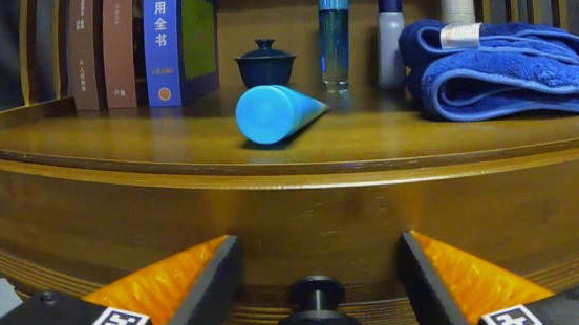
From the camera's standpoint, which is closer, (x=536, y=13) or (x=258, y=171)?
(x=258, y=171)

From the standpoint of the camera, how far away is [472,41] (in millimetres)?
204

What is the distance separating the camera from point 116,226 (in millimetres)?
151

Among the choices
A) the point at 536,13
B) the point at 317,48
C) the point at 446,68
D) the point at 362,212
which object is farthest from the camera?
the point at 317,48

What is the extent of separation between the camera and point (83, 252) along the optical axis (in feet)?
0.527

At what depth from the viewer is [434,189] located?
0.134 meters

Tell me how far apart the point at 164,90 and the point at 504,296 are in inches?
13.56

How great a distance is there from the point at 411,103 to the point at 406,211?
0.173m

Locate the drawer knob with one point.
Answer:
(317, 320)

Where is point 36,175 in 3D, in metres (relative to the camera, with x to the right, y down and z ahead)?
(-0.135, 0.016, 0.148)

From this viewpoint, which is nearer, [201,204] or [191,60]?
[201,204]

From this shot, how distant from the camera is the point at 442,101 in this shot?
0.207m

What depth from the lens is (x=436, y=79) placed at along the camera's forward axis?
7.85 inches

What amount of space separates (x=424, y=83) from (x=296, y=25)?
0.312m

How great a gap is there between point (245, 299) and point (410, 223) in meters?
0.089

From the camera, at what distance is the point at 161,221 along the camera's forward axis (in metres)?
0.147

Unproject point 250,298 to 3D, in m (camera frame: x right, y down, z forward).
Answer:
(-0.020, 0.078, 0.158)

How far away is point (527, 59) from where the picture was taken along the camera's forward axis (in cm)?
18.5
